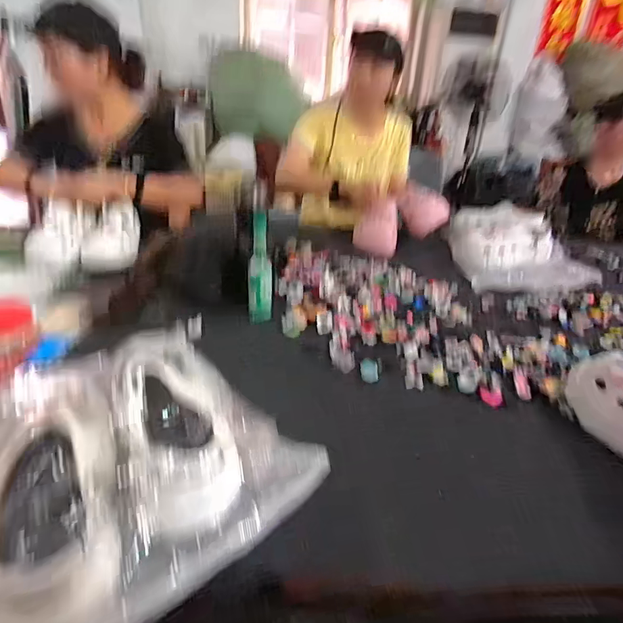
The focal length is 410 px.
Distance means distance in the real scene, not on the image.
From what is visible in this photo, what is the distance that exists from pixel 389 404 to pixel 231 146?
254.8 centimetres

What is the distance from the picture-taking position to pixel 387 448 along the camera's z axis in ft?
1.91

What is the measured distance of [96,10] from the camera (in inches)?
43.31

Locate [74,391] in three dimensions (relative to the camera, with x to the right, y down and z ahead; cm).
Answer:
(-23.9, 8.1, 45.1)

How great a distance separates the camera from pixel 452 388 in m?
0.60

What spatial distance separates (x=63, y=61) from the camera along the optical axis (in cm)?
111.7

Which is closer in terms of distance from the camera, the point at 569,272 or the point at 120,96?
the point at 569,272

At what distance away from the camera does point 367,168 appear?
128.5cm

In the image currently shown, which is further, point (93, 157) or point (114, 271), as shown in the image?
point (93, 157)

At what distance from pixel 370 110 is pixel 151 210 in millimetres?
806

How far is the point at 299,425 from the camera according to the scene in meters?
0.60

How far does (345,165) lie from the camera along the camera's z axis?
4.129 feet

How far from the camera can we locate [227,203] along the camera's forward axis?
9.279 feet

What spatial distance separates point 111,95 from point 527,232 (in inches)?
47.63

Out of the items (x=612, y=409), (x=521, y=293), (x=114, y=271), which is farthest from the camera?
(x=114, y=271)

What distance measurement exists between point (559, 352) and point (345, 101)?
35.69 inches

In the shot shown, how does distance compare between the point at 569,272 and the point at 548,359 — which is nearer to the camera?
the point at 548,359

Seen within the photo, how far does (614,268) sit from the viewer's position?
1006 millimetres

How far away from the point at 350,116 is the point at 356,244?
1.402 feet

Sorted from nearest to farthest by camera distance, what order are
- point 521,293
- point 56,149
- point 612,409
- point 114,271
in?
point 612,409, point 521,293, point 114,271, point 56,149

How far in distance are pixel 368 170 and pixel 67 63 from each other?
867 mm

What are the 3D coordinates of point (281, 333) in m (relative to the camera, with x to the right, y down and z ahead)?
(-0.050, 0.038, 0.726)

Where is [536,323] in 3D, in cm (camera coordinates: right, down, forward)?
(42.7, 2.4, 75.3)
